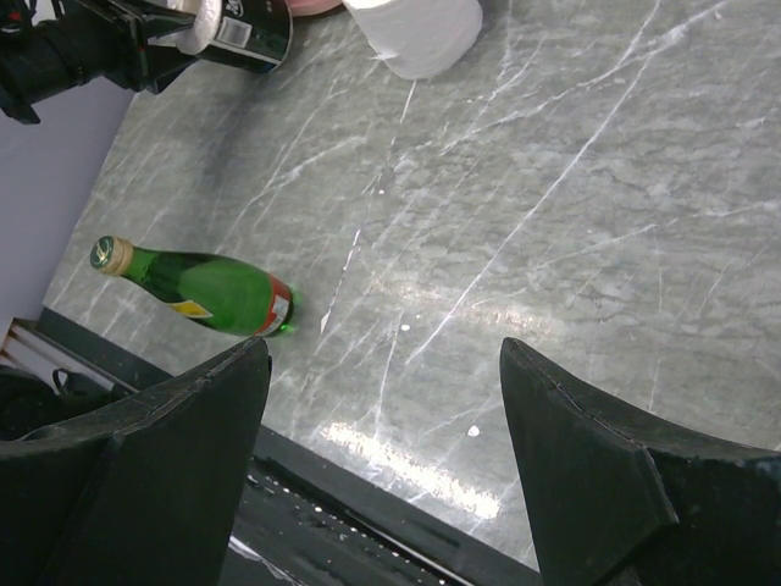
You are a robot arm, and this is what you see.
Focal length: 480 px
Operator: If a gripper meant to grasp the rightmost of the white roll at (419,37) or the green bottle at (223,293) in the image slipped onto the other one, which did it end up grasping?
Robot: the green bottle
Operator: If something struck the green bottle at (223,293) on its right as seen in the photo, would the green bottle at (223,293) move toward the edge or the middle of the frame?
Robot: the edge
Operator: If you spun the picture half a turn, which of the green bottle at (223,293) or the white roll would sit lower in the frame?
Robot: the white roll
